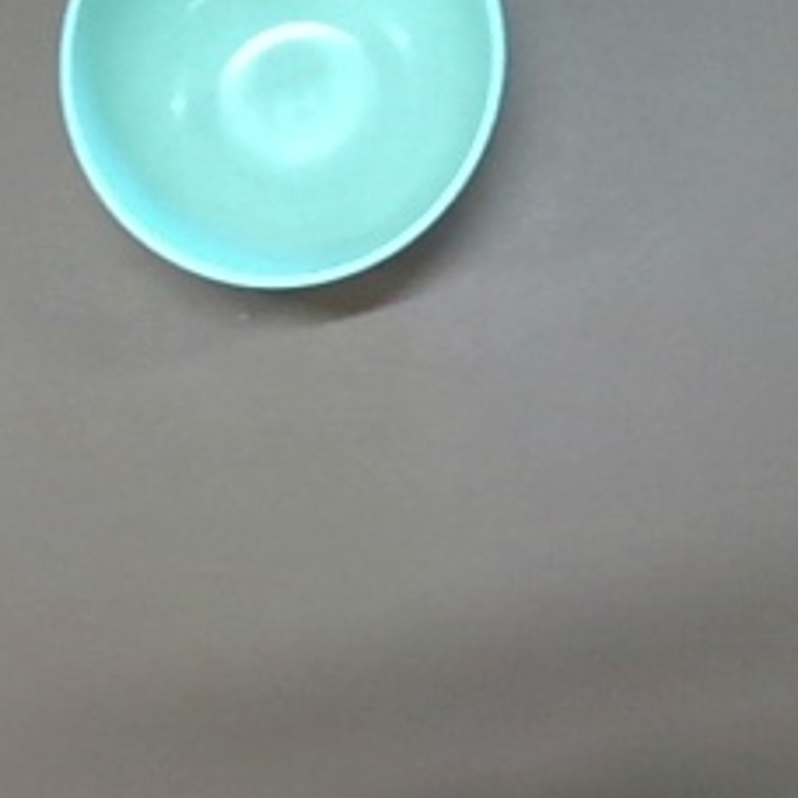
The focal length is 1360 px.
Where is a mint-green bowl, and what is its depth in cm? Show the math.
Location: (285, 33)
Endpoints: (61, 59), (502, 59)
Size in the image = 502 − 61 = 441 px
Physical size ≈ 13.5 cm
Distance from the camera = focal length × physical size / size in the image = 1360 × 13.5 / 441 = 41.6 cm
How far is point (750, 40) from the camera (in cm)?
43.8
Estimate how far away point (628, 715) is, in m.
0.466
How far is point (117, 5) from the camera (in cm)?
42.8
